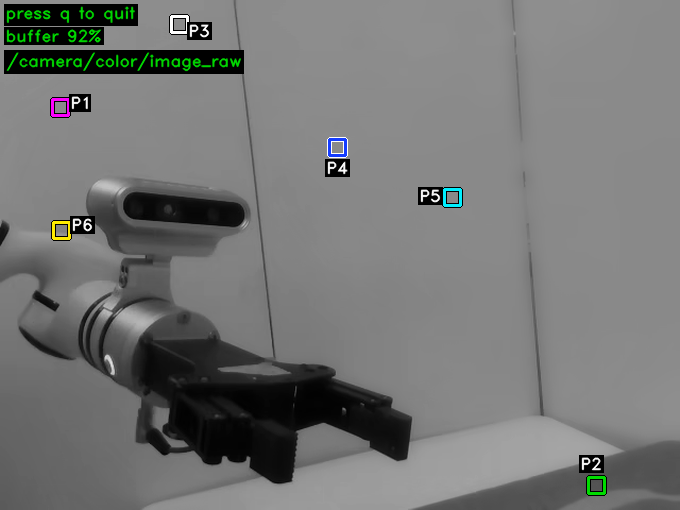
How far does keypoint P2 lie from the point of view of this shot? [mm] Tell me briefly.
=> Close to 580 mm.
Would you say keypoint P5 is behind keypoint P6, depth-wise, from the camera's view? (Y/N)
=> Y
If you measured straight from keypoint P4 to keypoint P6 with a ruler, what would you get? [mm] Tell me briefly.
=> Close to 380 mm.
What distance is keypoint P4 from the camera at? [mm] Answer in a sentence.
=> Keypoint P4 sits about 919 mm away.
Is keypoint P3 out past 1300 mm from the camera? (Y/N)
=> N
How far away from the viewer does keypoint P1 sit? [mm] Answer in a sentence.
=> I'd estimate 805 mm.
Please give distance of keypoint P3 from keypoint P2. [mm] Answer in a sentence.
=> I'd say 718 mm.
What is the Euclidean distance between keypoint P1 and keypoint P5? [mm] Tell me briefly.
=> Around 551 mm.
